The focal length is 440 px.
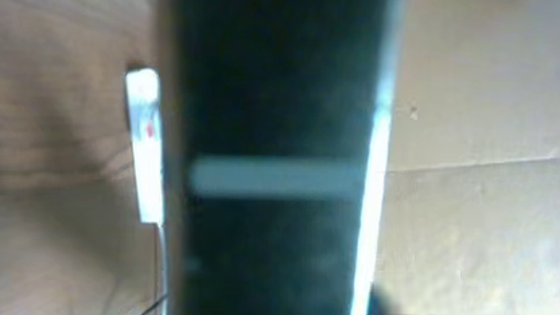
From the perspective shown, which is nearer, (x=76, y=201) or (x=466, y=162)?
(x=76, y=201)

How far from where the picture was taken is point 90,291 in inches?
19.38

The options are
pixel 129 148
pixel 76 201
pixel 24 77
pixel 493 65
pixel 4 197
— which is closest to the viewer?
pixel 4 197

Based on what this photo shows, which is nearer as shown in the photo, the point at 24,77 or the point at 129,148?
the point at 24,77

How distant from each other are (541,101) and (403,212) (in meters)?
0.33

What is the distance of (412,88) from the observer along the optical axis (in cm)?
89.5

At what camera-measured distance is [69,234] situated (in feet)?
1.53

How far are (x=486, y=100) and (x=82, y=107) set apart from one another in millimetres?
720

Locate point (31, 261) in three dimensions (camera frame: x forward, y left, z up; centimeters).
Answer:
(41.7, 24.3, -10.2)

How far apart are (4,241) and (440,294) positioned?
800mm

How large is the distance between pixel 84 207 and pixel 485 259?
0.74 m

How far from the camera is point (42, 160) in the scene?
0.44m

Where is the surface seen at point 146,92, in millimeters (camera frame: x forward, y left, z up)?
(577, 182, 88)

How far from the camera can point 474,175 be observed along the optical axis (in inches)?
34.37

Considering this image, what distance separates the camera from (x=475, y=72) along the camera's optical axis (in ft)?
2.80

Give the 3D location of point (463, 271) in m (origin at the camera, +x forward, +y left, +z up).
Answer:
(0.896, -0.356, -0.220)

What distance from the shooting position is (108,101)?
546 millimetres

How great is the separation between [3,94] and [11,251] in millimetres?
148

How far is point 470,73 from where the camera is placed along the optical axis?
85.9 centimetres

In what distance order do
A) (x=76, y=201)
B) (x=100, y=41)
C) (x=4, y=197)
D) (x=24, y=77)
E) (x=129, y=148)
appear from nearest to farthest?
(x=4, y=197), (x=24, y=77), (x=76, y=201), (x=100, y=41), (x=129, y=148)

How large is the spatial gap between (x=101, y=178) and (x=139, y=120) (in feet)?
0.32

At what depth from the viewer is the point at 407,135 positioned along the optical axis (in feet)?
2.98

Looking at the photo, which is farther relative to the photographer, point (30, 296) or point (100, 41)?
point (100, 41)
